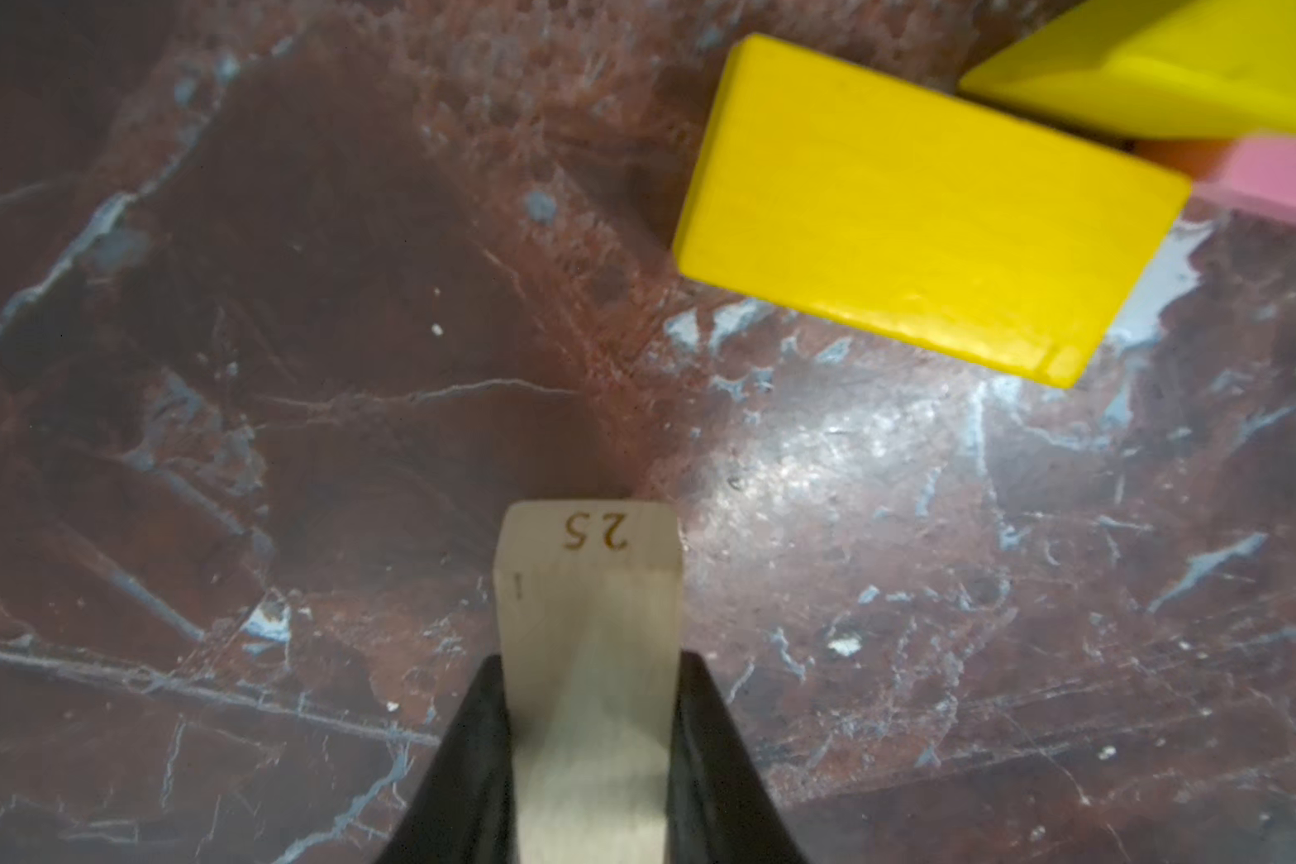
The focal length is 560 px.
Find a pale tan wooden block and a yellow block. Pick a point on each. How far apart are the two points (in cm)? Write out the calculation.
Pale tan wooden block: at (589, 559), depth ≈ 7.3 cm
Yellow block: at (887, 207), depth ≈ 7.4 cm
Difference across the image ≈ 5.9 cm
Depth difference = 7.4 - 7.3 = 0.1 cm
Total distance = √(difference across the image² + depth difference²) = √(5.9² + 0.1²) = 5.9 cm
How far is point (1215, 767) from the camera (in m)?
0.121
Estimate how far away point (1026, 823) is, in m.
0.131
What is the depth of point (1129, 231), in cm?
7.3
